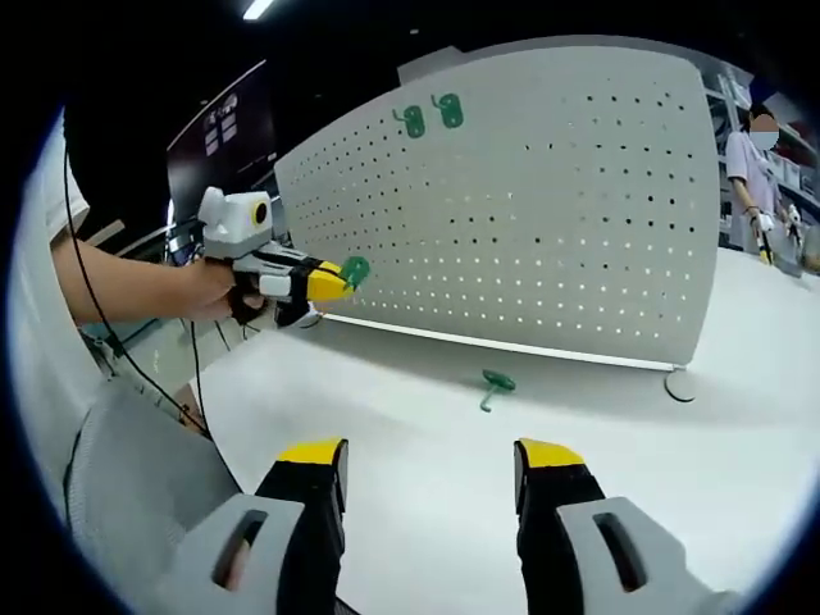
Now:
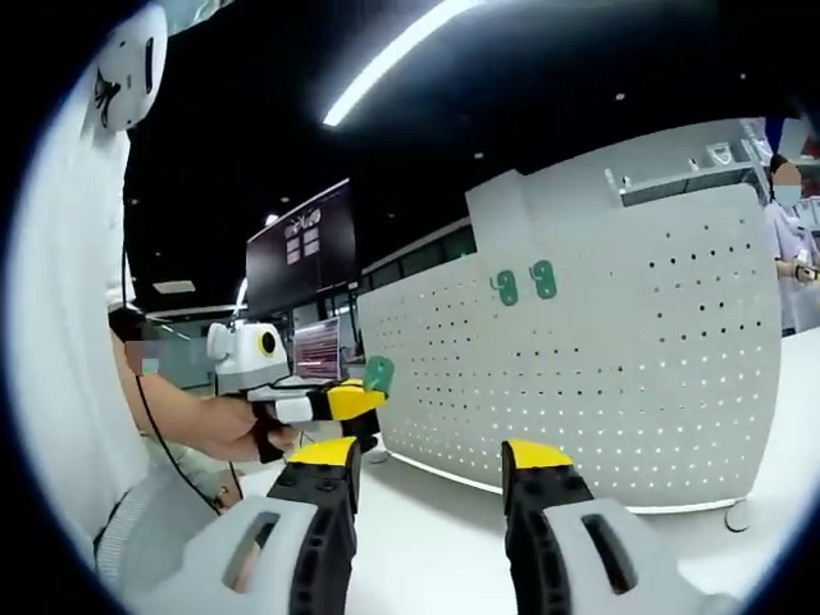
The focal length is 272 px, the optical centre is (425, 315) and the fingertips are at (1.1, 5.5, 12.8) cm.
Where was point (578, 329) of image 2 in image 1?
[488, 160]
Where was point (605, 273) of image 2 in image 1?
[515, 107]
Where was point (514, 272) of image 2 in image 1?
[420, 106]
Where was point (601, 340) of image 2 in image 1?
[512, 175]
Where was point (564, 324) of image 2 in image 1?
[473, 154]
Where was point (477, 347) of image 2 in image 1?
[386, 183]
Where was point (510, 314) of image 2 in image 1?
[417, 146]
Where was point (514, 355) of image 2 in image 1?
[423, 186]
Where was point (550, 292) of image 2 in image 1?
[456, 121]
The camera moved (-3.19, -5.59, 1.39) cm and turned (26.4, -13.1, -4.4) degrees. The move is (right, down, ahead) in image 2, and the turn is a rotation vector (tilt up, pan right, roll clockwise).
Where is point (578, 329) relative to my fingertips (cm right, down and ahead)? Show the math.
Same point in image 1: (488, 160)
Lens distortion: too large to triangulate
Estimated depth ≈ 26.8 cm
Right of the camera ≈ 17.0 cm
Down from the camera ≈ 1.6 cm
Offset = (right, down, depth) - fingertips = (17.0, 1.6, 26.8) - (1.1, 5.5, 12.8) = (15.9, -3.9, 14.0) cm
If I closed now, would that point be between the fingertips? no
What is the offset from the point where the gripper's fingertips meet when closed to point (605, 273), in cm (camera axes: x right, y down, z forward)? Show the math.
Same point in image 1: (515, 107)
Lens distortion: too large to triangulate
Estimated depth ≈ 24.0 cm
Right of the camera ≈ 19.1 cm
Down from the camera ≈ -4.4 cm
Offset = (right, down, depth) - fingertips = (19.1, -4.4, 24.0) - (1.1, 5.5, 12.8) = (18.0, -9.9, 11.2) cm
If I closed now, would that point be between the fingertips? no
